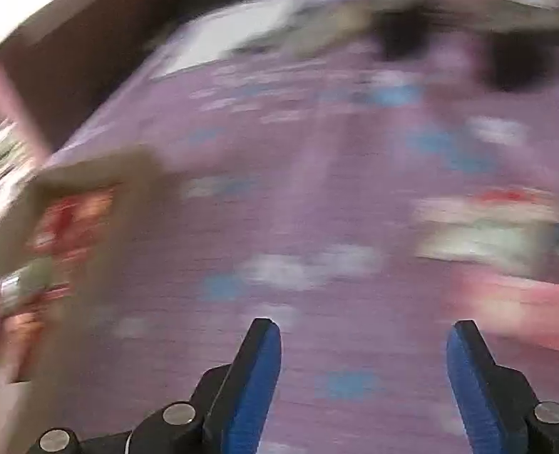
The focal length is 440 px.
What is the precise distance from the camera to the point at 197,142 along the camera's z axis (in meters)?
0.41

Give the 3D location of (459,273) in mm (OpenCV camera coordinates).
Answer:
(91, 24, 209)

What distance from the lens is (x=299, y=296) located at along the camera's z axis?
0.794 ft

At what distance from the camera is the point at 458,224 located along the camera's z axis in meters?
0.23

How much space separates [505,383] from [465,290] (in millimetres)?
127

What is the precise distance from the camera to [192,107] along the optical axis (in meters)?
0.47

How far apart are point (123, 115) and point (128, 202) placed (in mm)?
255

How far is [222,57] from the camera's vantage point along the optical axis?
547mm

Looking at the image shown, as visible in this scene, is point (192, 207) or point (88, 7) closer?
point (192, 207)

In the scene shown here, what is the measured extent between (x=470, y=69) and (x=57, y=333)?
1.202 ft

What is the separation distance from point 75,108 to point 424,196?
1.46m

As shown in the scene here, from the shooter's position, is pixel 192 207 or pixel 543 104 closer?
pixel 543 104

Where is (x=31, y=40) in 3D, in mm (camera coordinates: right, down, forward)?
(-841, -585, 1178)

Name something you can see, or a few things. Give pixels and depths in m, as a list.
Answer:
- tray (63, 239): 0.373 m

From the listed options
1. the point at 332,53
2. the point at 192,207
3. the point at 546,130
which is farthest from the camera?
the point at 332,53

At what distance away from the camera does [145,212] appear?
0.36m

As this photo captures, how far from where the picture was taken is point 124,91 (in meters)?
0.61

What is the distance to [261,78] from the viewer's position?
1.500 ft
